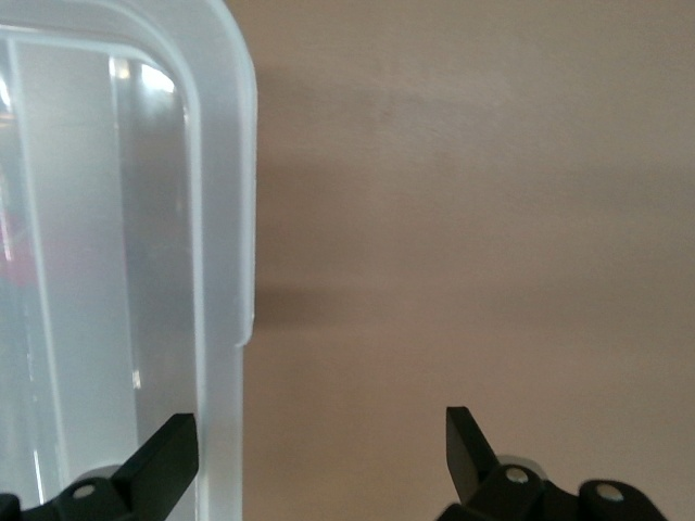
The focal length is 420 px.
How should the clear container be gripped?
Grip it gently by its rim or wall so the thin-looking plastic doesn't bend.

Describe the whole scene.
A translucent plastic container with rounded corners fills much of the left side, partly out of view. The rest is a smooth tan or brownish surface with faint shadows and nothing on it. Two black gripper fingers with visible screws reach in from the bottom.

Looking at this photo, what's the depth of the point at (654, 283)?
~332 mm.

What distance separates the box near (224, 217) from the camera?
~164 mm.

Give me the range from the camera to the point near (466, 195).
~301 mm.

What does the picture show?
A translucent plastic container sits on a plain tan surface, with the gripper's two black fingers at the bottom edge.

Not the pixel distance, the real one: how far is the box near (224, 217) from the point near (466, 195)?
~193 mm.

